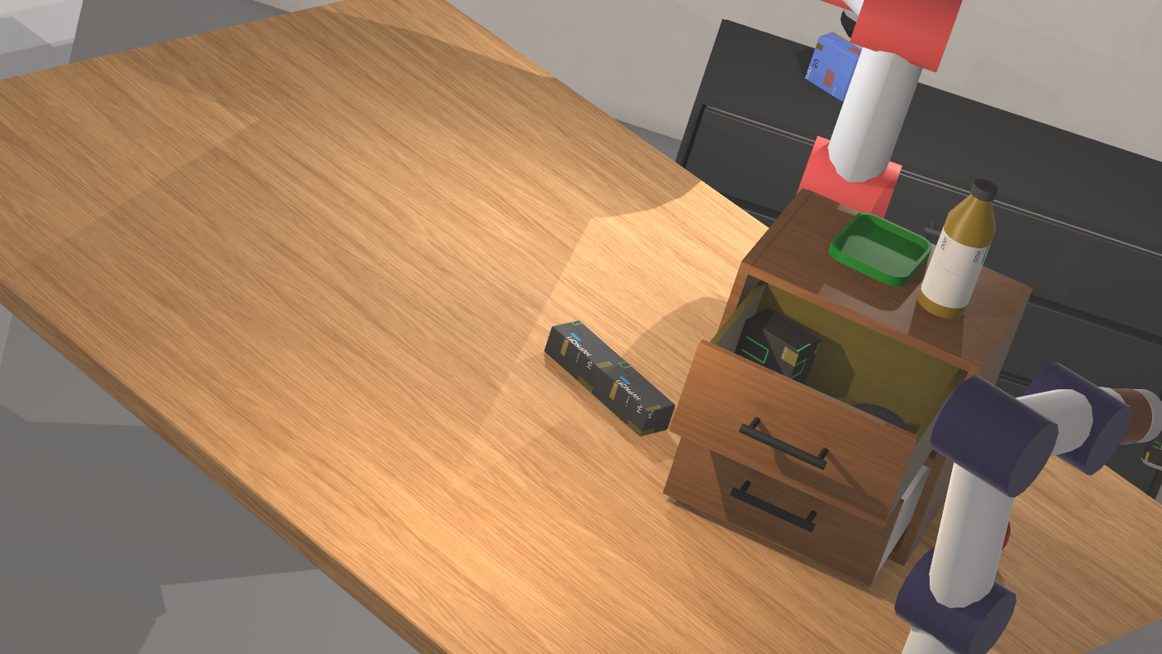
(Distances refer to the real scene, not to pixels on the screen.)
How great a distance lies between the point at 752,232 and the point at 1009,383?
941mm

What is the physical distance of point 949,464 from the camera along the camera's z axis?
14.913 ft

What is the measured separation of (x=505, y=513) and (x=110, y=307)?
56.0cm

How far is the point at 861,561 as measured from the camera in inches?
175.12

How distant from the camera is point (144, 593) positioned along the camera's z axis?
560.3 cm

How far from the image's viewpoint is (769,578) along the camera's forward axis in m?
4.446

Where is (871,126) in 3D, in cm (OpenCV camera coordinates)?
(37.7, -26.1, 486.2)

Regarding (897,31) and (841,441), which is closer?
(841,441)

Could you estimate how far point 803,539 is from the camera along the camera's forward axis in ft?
14.650

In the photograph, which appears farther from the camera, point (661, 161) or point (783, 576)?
point (661, 161)

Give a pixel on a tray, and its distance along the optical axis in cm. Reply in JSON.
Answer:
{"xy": [880, 249], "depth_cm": 456.7}

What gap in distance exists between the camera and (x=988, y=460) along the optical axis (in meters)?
3.953

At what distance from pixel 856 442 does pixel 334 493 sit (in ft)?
2.000

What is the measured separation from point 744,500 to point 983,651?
38.5cm

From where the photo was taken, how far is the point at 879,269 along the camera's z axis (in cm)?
450.2

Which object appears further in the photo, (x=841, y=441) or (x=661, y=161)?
(x=661, y=161)

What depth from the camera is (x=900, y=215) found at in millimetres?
5837

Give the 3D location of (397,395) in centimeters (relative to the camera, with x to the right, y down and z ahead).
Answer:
(-22.4, 8.4, 456.2)
